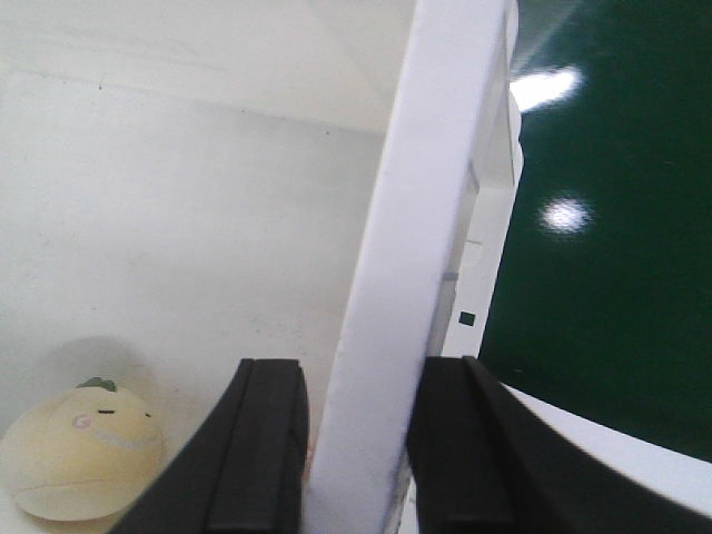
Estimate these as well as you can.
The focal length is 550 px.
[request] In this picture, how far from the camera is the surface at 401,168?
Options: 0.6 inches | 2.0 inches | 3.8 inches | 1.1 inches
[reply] 3.8 inches
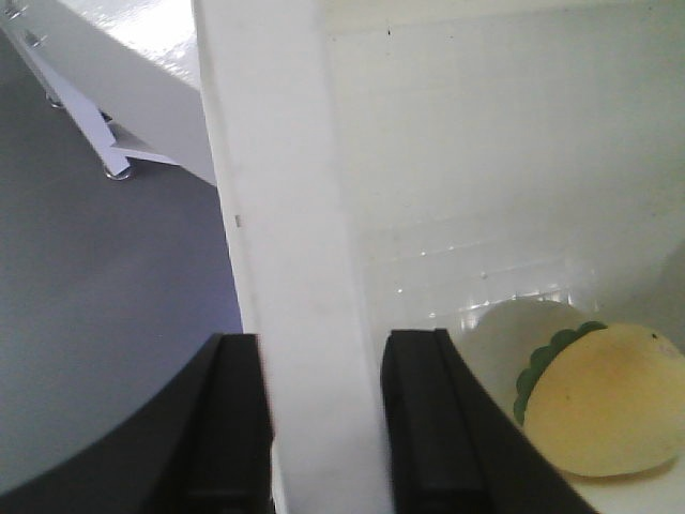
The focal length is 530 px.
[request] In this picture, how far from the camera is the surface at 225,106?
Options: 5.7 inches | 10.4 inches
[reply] 5.7 inches
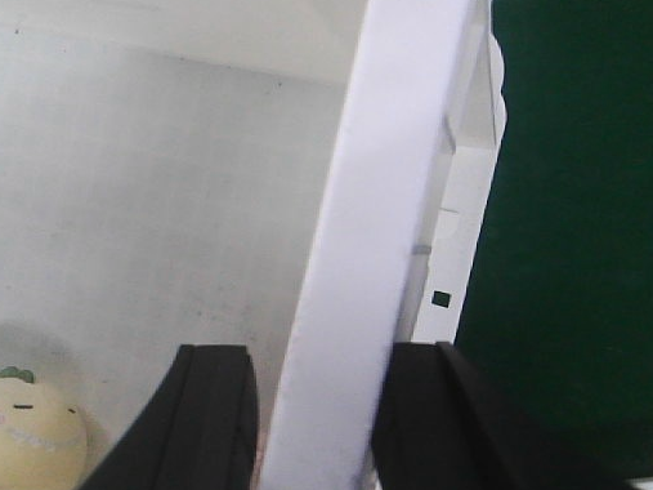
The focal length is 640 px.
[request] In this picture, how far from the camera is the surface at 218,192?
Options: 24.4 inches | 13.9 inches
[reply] 13.9 inches
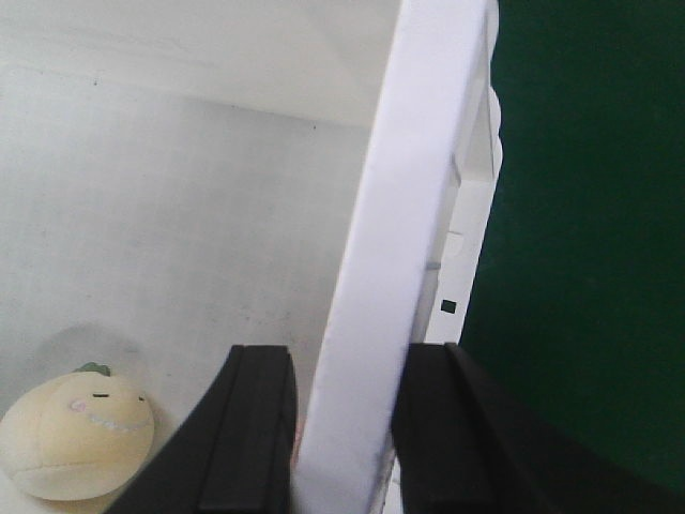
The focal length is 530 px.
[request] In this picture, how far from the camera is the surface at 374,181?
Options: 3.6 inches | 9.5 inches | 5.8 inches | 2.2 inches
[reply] 3.6 inches
